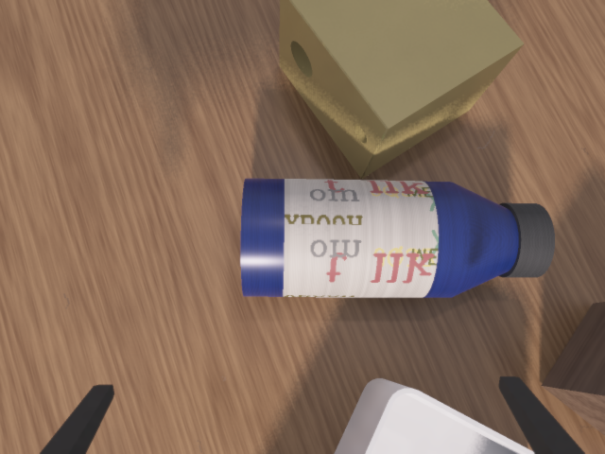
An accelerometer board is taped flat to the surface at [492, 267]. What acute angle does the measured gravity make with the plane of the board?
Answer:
38 degrees.
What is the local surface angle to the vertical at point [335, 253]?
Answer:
65 degrees.
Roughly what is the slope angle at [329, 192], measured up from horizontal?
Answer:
34 degrees.
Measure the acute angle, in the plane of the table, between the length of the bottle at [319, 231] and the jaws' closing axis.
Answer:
1 degree.
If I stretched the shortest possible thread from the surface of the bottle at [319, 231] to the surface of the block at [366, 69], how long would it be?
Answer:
1.0 centimetres.
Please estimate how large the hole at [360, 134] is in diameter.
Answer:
0.8 centimetres.
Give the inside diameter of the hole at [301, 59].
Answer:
1.6 centimetres.
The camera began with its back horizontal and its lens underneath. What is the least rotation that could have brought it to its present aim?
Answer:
14 degrees.
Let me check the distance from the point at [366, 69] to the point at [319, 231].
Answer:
6.2 centimetres.
